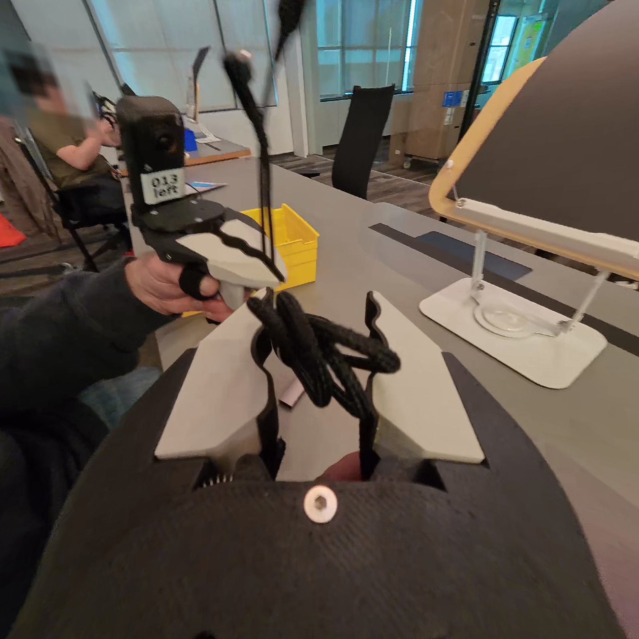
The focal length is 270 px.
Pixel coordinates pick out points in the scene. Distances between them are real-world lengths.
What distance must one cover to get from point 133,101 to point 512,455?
29.0cm

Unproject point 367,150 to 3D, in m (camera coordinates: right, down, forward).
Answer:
(0.217, -0.758, 1.205)

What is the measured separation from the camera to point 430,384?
7.9cm

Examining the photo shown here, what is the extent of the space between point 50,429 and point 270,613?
0.397 metres

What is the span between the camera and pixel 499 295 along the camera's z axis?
488 mm

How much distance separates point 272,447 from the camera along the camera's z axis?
0.988ft

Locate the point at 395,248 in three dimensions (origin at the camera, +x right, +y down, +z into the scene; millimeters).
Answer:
(189, -175, 662)

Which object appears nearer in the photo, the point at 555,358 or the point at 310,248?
the point at 555,358

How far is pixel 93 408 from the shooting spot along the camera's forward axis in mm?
364

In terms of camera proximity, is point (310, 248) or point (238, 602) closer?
point (238, 602)

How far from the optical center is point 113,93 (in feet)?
11.941

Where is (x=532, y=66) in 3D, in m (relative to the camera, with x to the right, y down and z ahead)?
(0.296, -0.352, 0.372)

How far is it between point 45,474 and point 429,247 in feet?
2.420

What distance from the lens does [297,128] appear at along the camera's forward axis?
480.4 cm

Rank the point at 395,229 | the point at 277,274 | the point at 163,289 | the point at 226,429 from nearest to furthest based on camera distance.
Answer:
1. the point at 226,429
2. the point at 277,274
3. the point at 163,289
4. the point at 395,229

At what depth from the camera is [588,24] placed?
14.15 inches

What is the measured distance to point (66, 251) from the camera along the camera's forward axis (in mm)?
2412

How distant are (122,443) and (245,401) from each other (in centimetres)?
2.9

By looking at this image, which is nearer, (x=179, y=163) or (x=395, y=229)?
(x=179, y=163)

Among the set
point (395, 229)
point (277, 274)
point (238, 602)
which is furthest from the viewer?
point (395, 229)

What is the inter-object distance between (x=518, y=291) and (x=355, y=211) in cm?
53.8

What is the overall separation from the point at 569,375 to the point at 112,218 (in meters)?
2.484

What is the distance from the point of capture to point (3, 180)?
1605 mm
